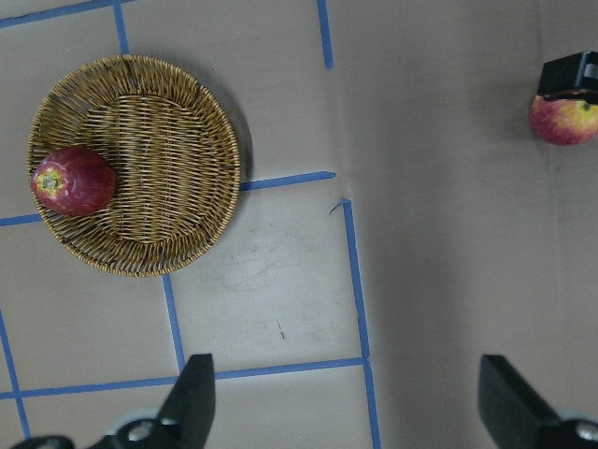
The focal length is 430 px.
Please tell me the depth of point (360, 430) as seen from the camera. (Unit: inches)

21.6 inches.

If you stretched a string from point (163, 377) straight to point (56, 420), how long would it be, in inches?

6.4 inches.

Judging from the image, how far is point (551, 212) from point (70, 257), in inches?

23.2 inches.

